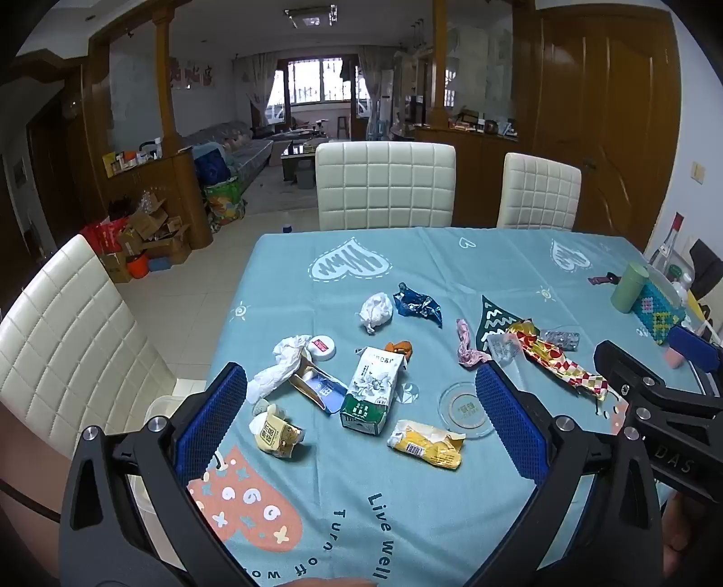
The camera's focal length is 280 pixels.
How far into the scene is the spot at (335, 477), counting from the camera?
A) 256 mm
B) 820 mm
C) 1468 mm
D) 459 mm
A
Is the spot at (224, 477) less than 200 mm from the camera?
A) Yes
B) No
B
How much more distant from the viewpoint is the spot at (549, 141) than the spot at (319, 198)?
A) 364 mm
B) 772 mm
B
How far off is the spot at (448, 139) from whoever took this picture?
A) 1764 mm
B) 466 mm
C) 907 mm
D) 3431 mm
A
